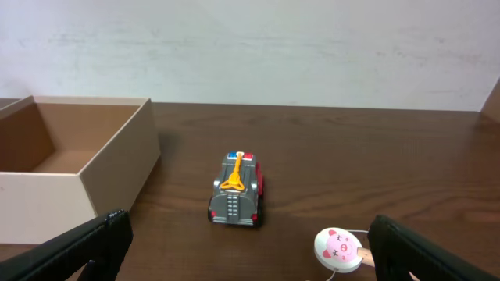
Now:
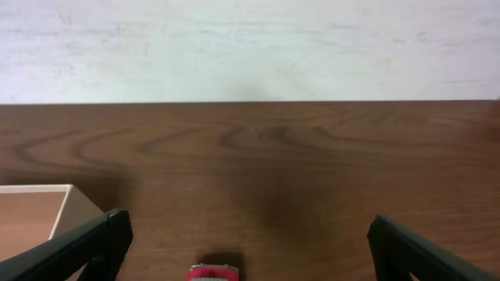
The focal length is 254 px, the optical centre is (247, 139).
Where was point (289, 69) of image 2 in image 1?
[301, 76]
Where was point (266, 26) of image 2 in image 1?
[284, 41]
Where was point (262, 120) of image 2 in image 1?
[281, 114]
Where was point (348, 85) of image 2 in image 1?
[349, 92]
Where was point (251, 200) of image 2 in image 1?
[273, 151]
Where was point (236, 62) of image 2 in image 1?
[262, 69]
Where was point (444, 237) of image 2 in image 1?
[442, 176]
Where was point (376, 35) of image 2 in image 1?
[363, 49]
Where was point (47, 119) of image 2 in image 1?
hidden
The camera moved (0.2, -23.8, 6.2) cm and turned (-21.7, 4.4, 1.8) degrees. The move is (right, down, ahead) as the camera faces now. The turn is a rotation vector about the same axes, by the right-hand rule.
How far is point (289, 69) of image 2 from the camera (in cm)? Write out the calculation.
In image 1: (301, 76)
Lens distortion: small
With the camera's turn undone = (301, 76) rotated by (21.7, -4.4, -1.8) degrees = (285, -43)
Shift in y = -43 - 69 = -112 px
Pixels from centre = -43 - 139 = -182 px
Depth = (focal length * move down - pixels from centre * move ahead) / shift = (254 * (-23.8) - (-182) * 6.2) / (-112) = (-6045.2 - (-1128.4)) / (-112) = -4916.8 / (-112) = 43.9 cm
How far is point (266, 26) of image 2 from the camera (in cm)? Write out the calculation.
In image 1: (284, 41)
Lens distortion: small
With the camera's turn undone = (284, 41) rotated by (21.7, -4.4, -1.8) degrees = (266, -96)
Shift in y = -96 - 26 = -122 px
Pixels from centre = -96 - 139 = -235 px
Depth = (focal length * move down - pixels from centre * move ahead) / shift = (254 * (-23.8) - (-235) * 6.2) / (-122) = (-6045.2 - (-1457)) / (-122) = -4588.2 / (-122) = 37.6 cm
